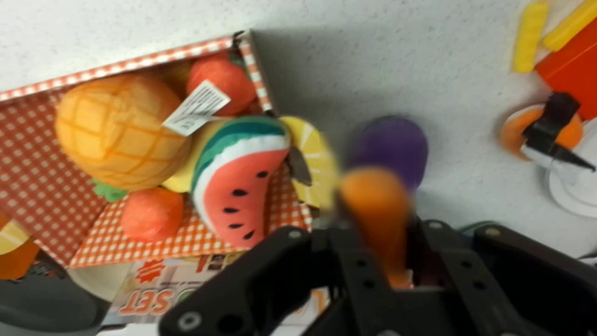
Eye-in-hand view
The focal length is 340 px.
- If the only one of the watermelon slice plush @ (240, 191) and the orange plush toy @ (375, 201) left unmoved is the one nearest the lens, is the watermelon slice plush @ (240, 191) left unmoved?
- no
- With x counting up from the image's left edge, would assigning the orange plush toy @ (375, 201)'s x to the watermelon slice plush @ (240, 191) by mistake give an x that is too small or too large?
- too large
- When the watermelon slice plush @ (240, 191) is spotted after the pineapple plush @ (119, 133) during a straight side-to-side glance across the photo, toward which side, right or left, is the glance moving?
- right
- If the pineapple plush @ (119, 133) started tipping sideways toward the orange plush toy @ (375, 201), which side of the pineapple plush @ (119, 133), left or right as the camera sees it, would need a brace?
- right
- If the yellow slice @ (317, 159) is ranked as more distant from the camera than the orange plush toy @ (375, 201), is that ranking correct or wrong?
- correct
